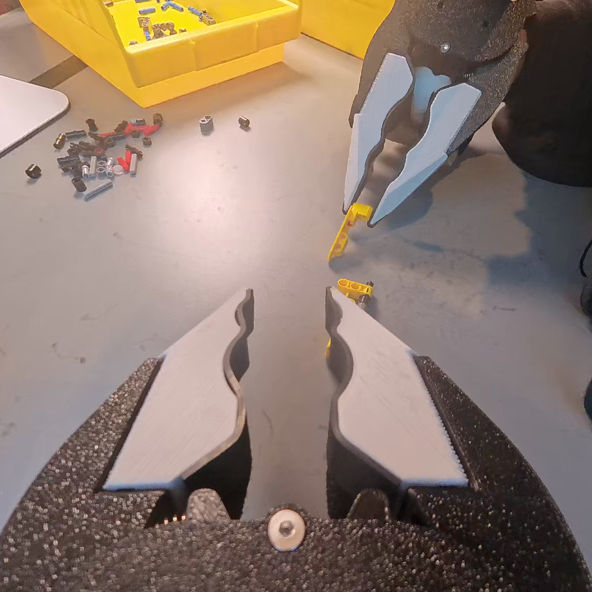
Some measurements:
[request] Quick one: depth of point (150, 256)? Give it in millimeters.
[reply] That's 228 millimeters.
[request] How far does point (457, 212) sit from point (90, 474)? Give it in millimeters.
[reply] approx 294 millimeters
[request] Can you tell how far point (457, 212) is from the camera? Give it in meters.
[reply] Approximately 0.274 meters.
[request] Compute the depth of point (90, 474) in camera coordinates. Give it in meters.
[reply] Point (90, 474) sits about 0.061 meters away.
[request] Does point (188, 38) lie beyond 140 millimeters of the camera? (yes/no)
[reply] yes
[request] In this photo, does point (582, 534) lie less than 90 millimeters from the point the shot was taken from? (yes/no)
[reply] no
